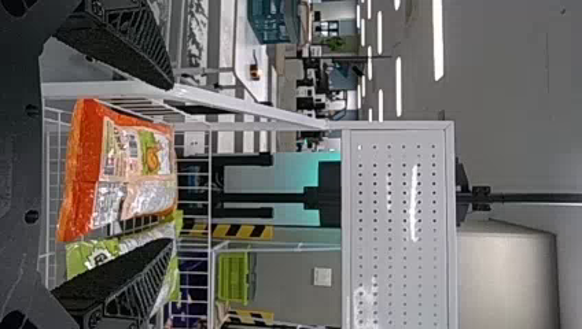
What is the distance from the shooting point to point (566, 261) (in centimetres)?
187.3

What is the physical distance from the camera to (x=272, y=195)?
147.0 cm

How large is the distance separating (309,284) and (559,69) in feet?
7.553

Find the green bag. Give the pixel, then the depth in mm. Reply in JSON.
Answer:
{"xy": [88, 254], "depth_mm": 340}

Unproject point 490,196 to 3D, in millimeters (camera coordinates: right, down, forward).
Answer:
(894, 150, 1321)

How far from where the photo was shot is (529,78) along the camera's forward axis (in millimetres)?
2287

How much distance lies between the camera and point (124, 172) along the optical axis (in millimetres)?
382

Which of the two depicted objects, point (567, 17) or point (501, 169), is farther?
point (501, 169)

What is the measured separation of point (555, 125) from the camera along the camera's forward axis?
6.647 feet

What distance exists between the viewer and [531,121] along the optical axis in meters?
2.230

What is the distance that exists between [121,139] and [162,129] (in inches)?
4.48

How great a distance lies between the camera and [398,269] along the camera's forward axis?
1.691 feet

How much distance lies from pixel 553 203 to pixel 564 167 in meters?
0.907

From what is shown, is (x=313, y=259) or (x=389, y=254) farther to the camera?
(x=313, y=259)

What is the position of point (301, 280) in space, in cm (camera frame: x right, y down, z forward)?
(7.5, 86.7, 219.5)

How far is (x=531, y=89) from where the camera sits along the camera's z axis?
224.9 cm

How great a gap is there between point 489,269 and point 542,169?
2.679 ft

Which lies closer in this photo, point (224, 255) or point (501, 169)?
point (224, 255)
